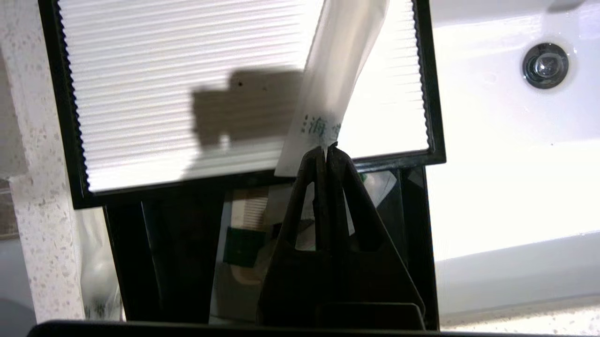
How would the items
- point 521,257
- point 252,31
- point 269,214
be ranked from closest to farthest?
point 252,31
point 269,214
point 521,257

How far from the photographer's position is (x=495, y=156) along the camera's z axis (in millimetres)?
382

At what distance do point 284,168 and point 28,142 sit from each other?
225mm

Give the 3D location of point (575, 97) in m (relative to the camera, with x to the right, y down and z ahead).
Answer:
(0.353, -0.093, 0.383)

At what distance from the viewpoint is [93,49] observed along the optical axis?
0.17m

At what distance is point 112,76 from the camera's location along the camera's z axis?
0.568 ft

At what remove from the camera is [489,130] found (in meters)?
0.38

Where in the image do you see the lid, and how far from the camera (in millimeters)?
[163,94], 173 millimeters

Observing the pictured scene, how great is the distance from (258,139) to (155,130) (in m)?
0.06

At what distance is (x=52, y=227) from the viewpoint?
0.806 ft

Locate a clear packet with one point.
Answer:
(98, 281)

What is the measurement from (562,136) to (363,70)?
359mm

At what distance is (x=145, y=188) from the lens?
0.576 feet

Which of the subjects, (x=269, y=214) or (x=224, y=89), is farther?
(x=269, y=214)

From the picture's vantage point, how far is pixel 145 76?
0.17m

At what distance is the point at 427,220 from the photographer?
20.7cm

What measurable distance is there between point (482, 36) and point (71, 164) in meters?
0.44

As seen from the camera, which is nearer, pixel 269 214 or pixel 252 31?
pixel 252 31

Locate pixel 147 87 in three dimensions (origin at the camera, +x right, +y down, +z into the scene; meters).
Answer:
(-0.086, -0.047, 0.173)
